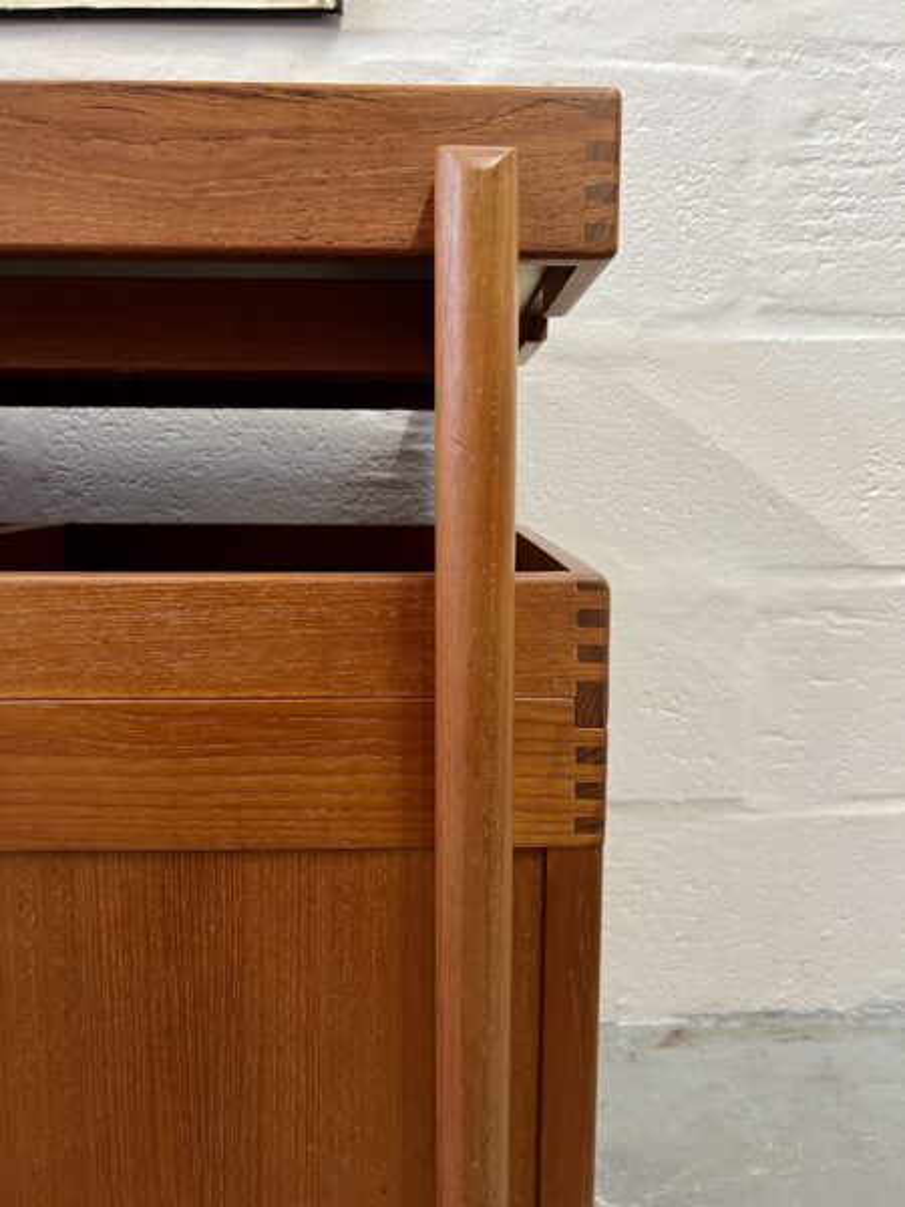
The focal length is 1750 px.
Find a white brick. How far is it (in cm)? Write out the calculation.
Location: (678, 695)
Edge pixels: (674, 799), (686, 586)
Apparent size = sqrt((686 - 674)**2 + (799 - 586)**2) = 213 px
Real size ~ 19.5 cm
Depth = focal length * real size / apparent size = 1750 * 19.5 / 213 = 160.2 cm
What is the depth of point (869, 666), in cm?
160.1
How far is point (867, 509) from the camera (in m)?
1.591
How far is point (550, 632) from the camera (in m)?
1.056
